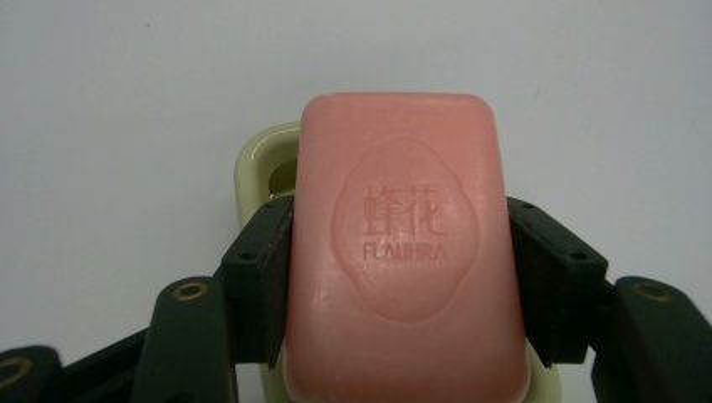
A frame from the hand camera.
**Question:** Depth estimate for the pale yellow-green soap dish seen at (266, 165), please. Measure in inches. Tell me briefly.
**Answer:** 5.4 in or so.

**Question:** Depth estimate for the pink soap bar seen at (403, 252), please. Measure in inches. Tell me briefly.
**Answer:** 2.8 in or so.

**Question:** Depth estimate for the point at (664, 46), please. Measure in inches. Tell me briefly.
**Answer:** 8.2 in or so.

**Question:** Depth estimate for the point at (647, 298), please. Measure in inches. Tell me briefly.
**Answer:** 2.4 in or so.

